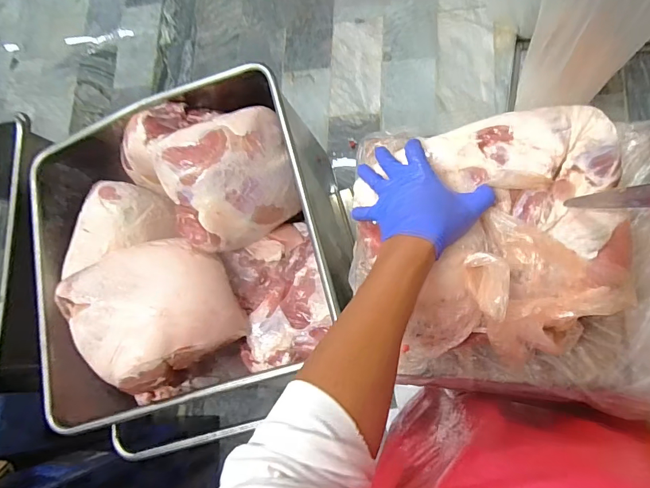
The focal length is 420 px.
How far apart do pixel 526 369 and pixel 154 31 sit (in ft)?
5.99

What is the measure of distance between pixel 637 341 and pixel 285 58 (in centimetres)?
150.6

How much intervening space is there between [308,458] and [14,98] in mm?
2207

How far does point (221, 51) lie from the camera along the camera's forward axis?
1746 mm

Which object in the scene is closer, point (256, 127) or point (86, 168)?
point (256, 127)

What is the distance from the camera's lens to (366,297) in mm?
391

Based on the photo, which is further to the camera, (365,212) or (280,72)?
(280,72)

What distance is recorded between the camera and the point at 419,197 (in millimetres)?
473

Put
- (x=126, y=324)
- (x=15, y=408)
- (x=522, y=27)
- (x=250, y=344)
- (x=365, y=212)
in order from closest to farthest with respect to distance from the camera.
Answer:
(x=365, y=212), (x=126, y=324), (x=250, y=344), (x=15, y=408), (x=522, y=27)

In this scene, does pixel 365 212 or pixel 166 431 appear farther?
pixel 166 431

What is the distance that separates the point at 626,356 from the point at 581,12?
66.2 centimetres

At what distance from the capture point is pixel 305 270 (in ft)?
3.14

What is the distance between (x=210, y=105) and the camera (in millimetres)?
1030

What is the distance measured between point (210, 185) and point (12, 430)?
96.4 cm

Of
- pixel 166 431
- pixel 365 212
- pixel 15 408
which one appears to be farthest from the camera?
pixel 166 431

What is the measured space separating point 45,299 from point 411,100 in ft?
4.07

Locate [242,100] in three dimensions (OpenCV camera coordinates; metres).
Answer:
(-0.200, -0.353, 1.061)

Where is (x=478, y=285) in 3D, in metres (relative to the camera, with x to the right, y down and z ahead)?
(0.175, 0.047, 0.471)

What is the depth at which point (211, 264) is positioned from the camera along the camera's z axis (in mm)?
900

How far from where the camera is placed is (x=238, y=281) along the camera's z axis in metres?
0.98

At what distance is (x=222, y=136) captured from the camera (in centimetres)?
82.1

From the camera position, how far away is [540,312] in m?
0.46

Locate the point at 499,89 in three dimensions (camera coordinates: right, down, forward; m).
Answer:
(0.599, -0.530, 1.417)
